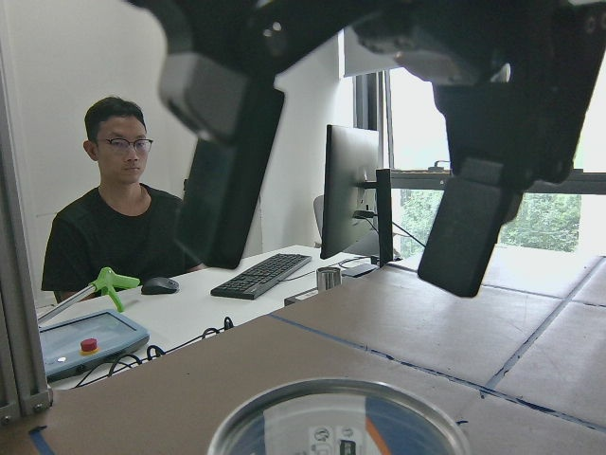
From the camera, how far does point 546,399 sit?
1.670 ft

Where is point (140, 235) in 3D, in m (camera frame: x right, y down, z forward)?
(-0.540, 0.018, 1.461)

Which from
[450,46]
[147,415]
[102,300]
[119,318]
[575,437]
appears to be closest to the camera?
[450,46]

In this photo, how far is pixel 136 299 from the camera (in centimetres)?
124.6

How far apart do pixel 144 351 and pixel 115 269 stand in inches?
22.88

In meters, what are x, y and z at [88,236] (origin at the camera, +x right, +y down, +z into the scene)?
(-0.663, 0.020, 1.360)

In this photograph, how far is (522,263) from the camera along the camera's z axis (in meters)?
1.089

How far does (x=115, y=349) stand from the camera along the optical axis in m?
0.866

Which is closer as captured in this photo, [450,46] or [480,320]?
[450,46]

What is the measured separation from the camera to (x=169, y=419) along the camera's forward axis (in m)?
0.500

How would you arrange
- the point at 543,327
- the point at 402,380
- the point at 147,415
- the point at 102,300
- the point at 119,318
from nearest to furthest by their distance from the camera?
1. the point at 147,415
2. the point at 402,380
3. the point at 543,327
4. the point at 119,318
5. the point at 102,300

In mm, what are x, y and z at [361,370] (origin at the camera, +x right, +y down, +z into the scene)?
(78, 189, 596)

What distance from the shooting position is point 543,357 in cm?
60.9

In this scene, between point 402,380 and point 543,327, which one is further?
point 543,327

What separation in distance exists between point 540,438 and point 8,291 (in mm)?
584

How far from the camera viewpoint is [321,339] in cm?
69.5

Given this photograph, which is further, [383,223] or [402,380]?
[383,223]

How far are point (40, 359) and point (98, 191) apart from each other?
1.047 meters

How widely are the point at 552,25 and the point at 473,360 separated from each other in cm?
53.8

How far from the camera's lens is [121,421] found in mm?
499

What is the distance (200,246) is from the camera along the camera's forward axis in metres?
0.142

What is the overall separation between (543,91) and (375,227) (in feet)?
3.828

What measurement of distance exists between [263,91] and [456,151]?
0.354ft
